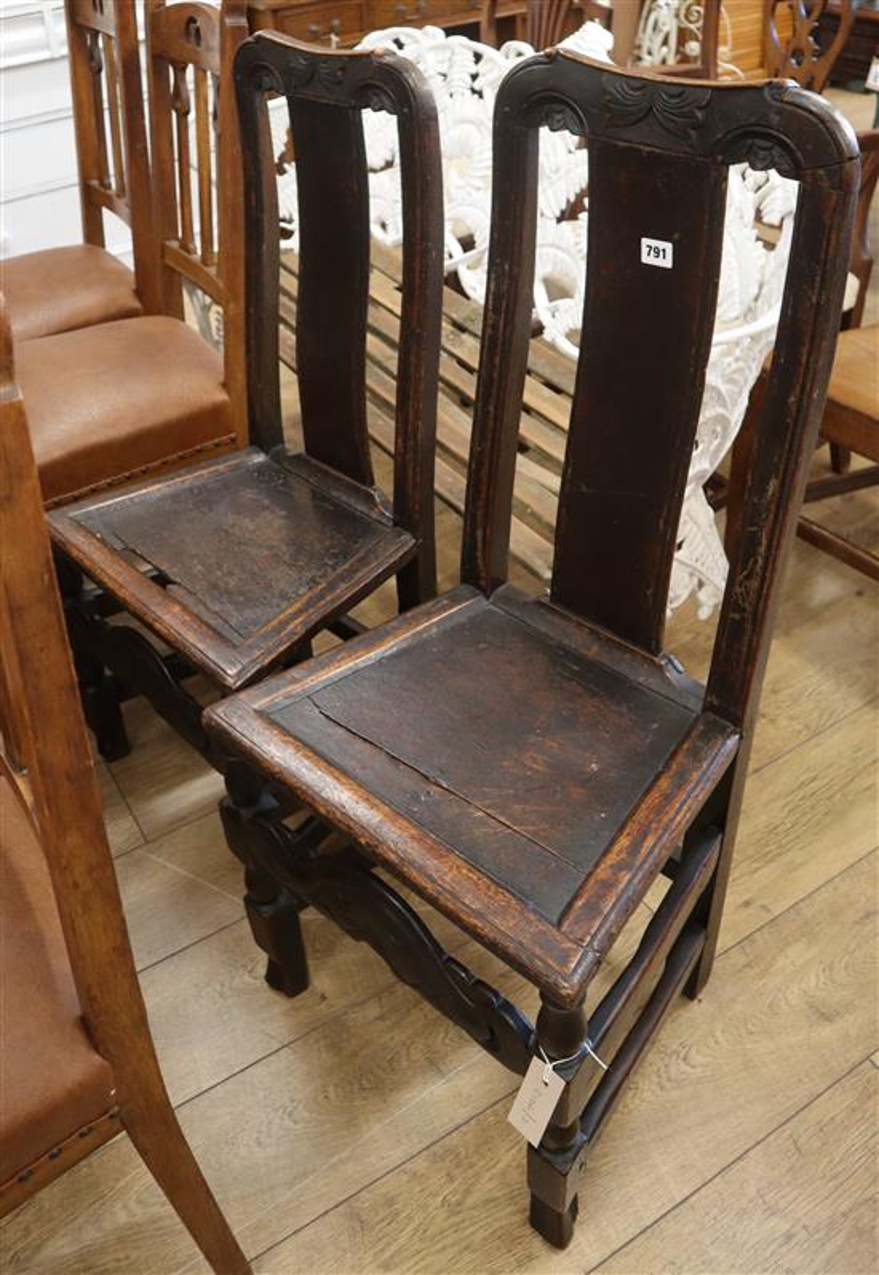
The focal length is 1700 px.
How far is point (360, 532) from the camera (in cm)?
217.2
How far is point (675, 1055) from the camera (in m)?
2.132
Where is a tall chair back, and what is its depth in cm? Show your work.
Pixel: (659, 339)
Edges: (640, 646), (673, 85)
Apparent size = sqrt((673 - 640)**2 + (646 - 85)**2) = 562 px
Physical size ~ 58.4 cm
Depth = focal length * physical size / apparent size = 1700 * 58.4 / 562 = 176.7 cm
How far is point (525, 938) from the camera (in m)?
1.636
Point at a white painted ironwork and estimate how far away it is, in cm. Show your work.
Pixel: (566, 253)
Edges: (374, 32), (739, 425)
Apparent size = sqrt((739 - 374)**2 + (425 - 32)**2) = 536 px
Physical size ~ 84.4 cm
Depth = focal length * physical size / apparent size = 1700 * 84.4 / 536 = 267.7 cm
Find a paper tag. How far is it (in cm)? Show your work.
Pixel: (536, 1101)
Edges: (528, 1139), (545, 1063)
Apparent size = sqrt((545 - 528)**2 + (1139 - 1063)**2) = 78 px
Physical size ~ 8.1 cm
Depth = focal length * physical size / apparent size = 1700 * 8.1 / 78 = 176.5 cm
